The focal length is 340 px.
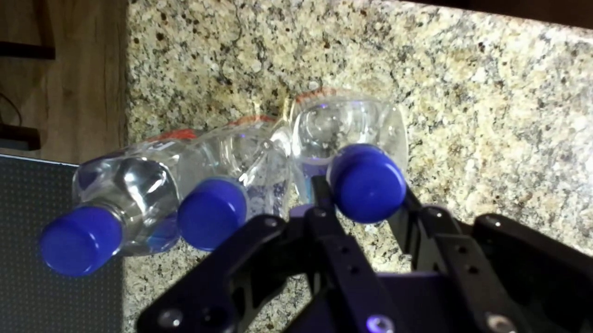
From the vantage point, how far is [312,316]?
3.23 inches

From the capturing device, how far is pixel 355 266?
9.0 centimetres

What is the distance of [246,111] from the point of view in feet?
1.04

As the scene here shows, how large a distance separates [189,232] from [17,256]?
1607 mm

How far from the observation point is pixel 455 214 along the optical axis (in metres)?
0.34

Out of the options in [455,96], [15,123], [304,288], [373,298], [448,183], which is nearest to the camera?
[373,298]

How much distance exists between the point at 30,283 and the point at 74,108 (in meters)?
0.75

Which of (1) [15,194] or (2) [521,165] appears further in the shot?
(1) [15,194]

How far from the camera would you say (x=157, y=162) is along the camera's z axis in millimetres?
198

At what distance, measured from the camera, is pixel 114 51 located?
3.702ft

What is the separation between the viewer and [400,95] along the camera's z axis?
311mm

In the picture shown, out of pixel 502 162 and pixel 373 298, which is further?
pixel 502 162

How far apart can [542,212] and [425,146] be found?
137mm

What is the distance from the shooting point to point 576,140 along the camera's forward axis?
1.044 ft

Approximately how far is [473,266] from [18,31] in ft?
4.89

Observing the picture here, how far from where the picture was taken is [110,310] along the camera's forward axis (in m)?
1.38

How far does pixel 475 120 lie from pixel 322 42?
0.16 m

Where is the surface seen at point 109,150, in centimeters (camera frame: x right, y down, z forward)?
(-67.7, -6.2, 121.8)

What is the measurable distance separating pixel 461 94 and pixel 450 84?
0.54 inches

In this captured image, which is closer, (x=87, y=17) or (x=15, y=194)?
(x=87, y=17)

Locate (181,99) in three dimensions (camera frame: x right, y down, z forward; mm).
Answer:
(-109, -63, 317)

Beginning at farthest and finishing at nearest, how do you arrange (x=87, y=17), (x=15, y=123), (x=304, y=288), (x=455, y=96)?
1. (x=15, y=123)
2. (x=87, y=17)
3. (x=304, y=288)
4. (x=455, y=96)

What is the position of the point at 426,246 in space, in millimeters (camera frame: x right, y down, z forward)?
(43, 27, 113)
